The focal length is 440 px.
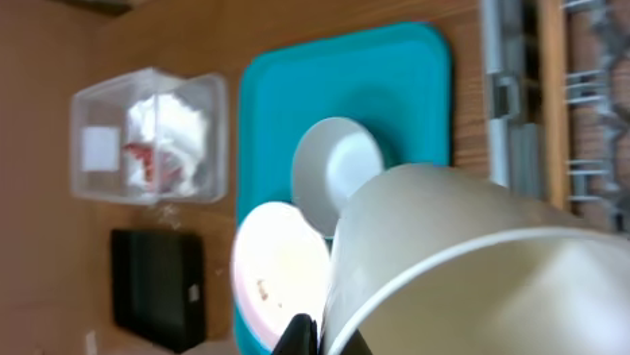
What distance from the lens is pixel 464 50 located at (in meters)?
0.39

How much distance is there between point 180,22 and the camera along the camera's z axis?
73.6 centimetres

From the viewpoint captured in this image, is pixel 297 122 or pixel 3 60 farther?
pixel 3 60

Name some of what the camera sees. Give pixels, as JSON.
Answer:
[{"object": "cup", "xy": [528, 303]}]

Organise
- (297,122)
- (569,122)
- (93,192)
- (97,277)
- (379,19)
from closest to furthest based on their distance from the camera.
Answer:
(569,122) < (379,19) < (297,122) < (93,192) < (97,277)

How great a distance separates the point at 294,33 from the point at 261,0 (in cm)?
8.9

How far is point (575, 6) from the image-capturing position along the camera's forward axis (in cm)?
31.8

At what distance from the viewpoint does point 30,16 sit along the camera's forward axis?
0.92 m

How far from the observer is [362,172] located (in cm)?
46.0

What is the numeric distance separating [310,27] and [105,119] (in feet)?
1.60

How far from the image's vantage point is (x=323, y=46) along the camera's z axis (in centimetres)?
49.6

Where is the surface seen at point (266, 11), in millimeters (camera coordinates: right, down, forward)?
(-64, -220, 582)

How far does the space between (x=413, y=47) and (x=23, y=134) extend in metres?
0.86

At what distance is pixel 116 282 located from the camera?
0.84 m

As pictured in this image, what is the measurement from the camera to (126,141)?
33.25 inches

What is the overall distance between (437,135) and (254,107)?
0.28 meters

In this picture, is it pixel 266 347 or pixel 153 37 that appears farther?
pixel 153 37

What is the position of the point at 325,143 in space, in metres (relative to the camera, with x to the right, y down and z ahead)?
(0.012, -0.036, 0.467)
